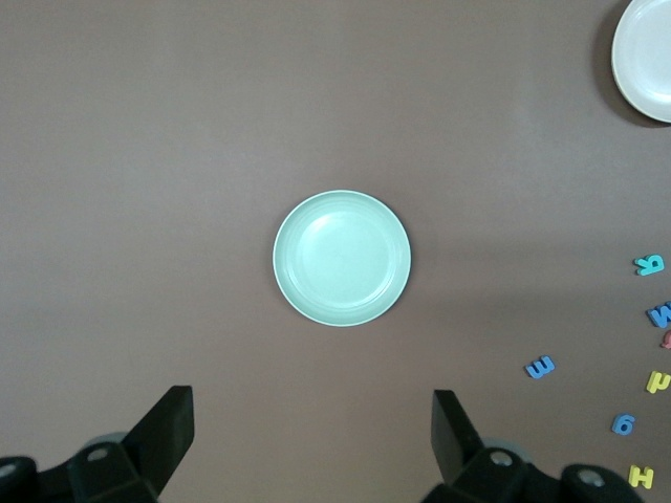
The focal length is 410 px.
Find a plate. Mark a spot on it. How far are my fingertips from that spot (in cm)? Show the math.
Where the fingertips would meet: pixel (313, 409), depth ≈ 16.4 cm
Plate: pixel (341, 252), depth ≈ 60.9 cm
Ahead = object depth − fingertip depth = 60.9 − 16.4 = 44.5 cm
Right of the fingertips ≈ 1.4 cm
Down from the fingertips ≈ -6.8 cm
Distance = √(ahead² + right² + down²) = √(44.5² + 1.4² + (-6.8)²) = 45.0 cm
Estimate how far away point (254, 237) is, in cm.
61.6
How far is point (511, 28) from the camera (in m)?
0.569
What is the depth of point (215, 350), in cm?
63.9
